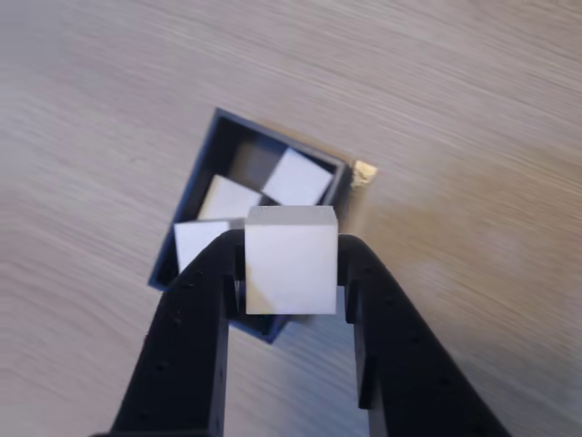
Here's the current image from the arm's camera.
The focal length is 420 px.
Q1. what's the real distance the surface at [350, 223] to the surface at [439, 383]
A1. 113 mm or so.

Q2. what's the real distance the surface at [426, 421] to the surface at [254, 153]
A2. 147 mm or so.

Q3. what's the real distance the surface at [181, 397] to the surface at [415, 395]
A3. 42 mm or so.

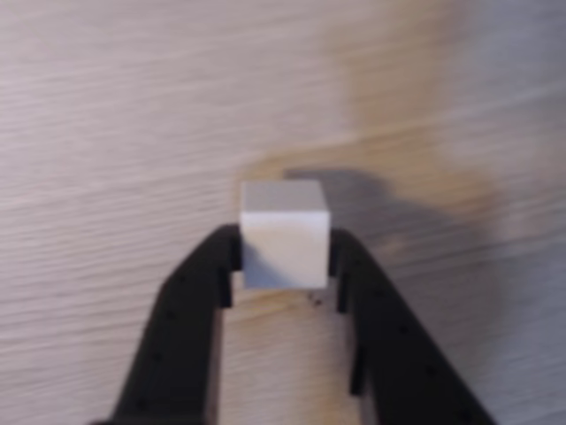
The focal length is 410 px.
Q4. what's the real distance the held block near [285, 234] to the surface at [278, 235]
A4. 2 mm or so.

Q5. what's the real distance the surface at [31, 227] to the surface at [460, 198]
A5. 185 mm or so.

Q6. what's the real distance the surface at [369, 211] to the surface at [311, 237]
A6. 52 mm or so.

